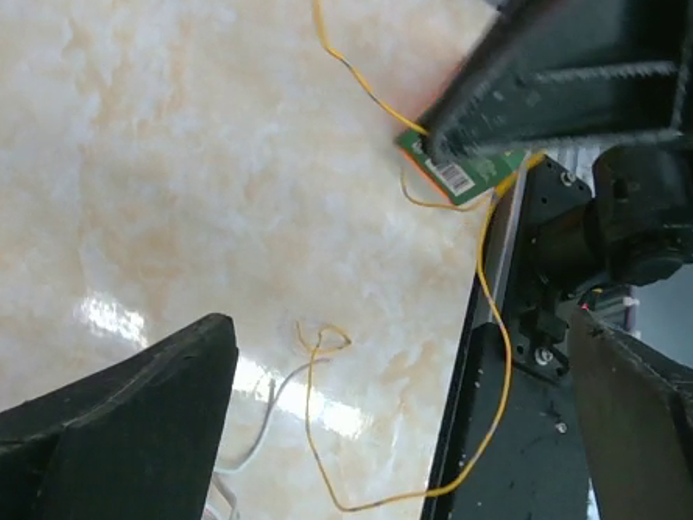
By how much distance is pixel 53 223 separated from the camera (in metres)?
0.32

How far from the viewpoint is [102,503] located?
0.09 meters

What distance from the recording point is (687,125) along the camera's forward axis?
0.594 ft

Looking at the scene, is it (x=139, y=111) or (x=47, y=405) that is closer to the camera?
(x=47, y=405)

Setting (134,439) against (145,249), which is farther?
(145,249)

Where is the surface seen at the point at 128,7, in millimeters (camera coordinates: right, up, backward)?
(-134, 156, -382)

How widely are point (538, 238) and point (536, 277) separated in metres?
0.03

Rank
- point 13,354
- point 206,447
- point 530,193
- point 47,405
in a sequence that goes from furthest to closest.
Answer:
point 530,193
point 13,354
point 206,447
point 47,405

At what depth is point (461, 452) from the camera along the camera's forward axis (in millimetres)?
394

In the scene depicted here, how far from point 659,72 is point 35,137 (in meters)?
0.30

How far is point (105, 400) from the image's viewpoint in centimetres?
9.4

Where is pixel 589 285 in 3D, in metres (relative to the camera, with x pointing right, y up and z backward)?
(0.184, -0.020, -0.448)

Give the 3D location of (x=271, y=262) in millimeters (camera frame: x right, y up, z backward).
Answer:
(-45, -1, -373)

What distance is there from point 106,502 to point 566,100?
0.17 meters

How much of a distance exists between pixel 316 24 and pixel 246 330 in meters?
0.24

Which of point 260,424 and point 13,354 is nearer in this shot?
point 13,354

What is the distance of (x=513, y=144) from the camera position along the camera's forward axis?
19.5cm

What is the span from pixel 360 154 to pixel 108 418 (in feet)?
1.19

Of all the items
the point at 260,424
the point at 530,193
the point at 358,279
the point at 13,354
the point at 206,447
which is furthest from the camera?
the point at 530,193

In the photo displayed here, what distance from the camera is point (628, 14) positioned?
0.17 m

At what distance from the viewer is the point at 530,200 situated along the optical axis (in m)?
0.49

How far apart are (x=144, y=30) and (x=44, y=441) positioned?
35.8 cm

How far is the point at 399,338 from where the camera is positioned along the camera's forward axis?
0.40m
